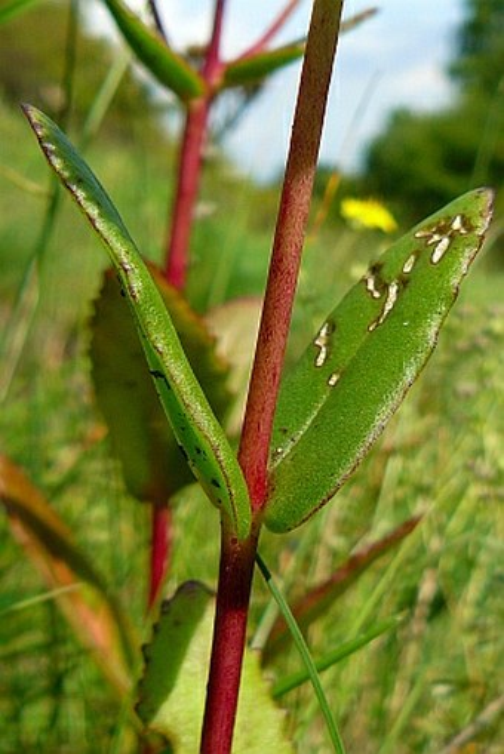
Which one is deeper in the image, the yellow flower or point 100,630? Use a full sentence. Between point 100,630 and the yellow flower, the one lying at greater depth is the yellow flower.
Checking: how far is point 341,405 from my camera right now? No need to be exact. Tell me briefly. Point 341,405 appears at a camera distance of 15 inches.
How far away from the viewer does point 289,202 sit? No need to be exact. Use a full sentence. The estimated depth of point 289,202 from the camera is 14 inches.
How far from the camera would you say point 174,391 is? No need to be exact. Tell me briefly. Point 174,391 lies at roughly 14 inches from the camera.
